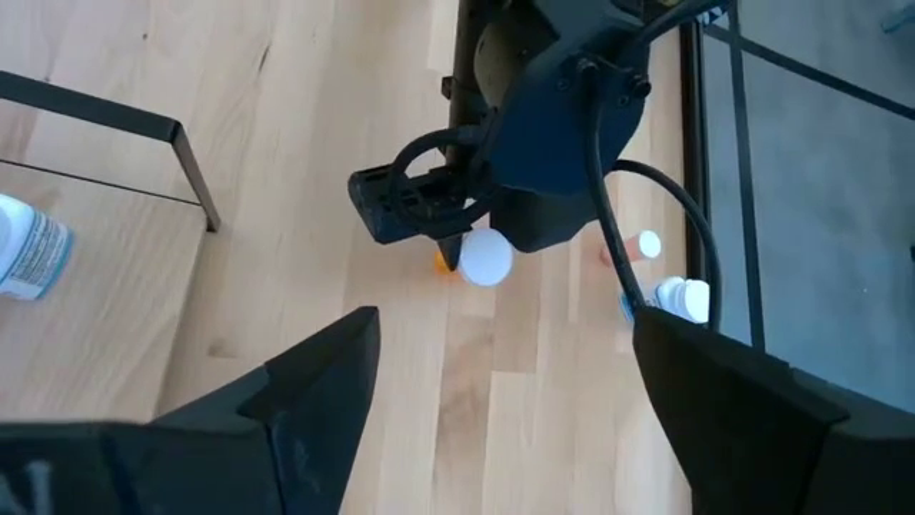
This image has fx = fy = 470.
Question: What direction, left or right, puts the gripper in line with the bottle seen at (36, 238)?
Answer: Left, I think.

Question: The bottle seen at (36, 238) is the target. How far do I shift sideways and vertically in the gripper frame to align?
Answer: The gripper should go 23.6cm left and 2.3cm down.

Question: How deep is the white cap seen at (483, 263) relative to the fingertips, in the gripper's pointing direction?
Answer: Around 24.4cm forward.

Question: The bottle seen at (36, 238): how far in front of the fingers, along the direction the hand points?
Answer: 13.8cm.

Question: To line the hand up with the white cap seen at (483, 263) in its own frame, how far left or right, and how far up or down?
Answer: Move the gripper 1.2cm right and 7.9cm down.

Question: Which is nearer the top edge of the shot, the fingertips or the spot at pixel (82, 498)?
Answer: The fingertips are closer to the top edge than the spot at pixel (82, 498).

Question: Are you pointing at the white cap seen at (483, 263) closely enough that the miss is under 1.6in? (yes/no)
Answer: no

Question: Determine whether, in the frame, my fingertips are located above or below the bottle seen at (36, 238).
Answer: The fingertips appear below the bottle seen at (36, 238) in the frame.

